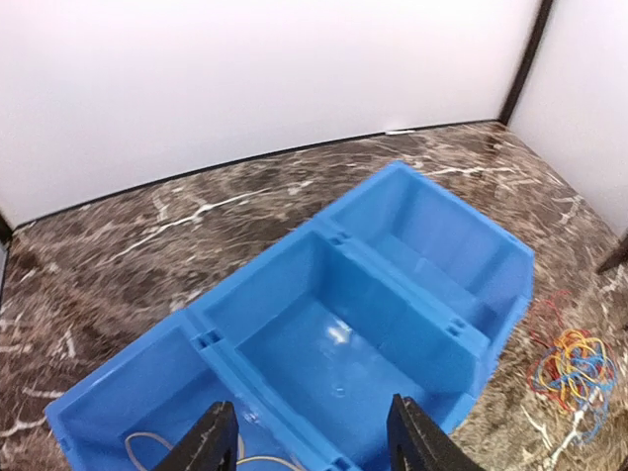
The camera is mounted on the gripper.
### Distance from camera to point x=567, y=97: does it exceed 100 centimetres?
no

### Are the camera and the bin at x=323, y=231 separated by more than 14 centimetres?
yes

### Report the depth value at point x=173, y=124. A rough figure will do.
about 49 centimetres

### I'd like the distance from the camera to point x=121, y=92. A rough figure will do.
about 40 centimetres

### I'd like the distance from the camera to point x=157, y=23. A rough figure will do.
about 36 centimetres

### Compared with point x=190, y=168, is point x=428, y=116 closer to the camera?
no

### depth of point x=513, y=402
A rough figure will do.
about 32 centimetres

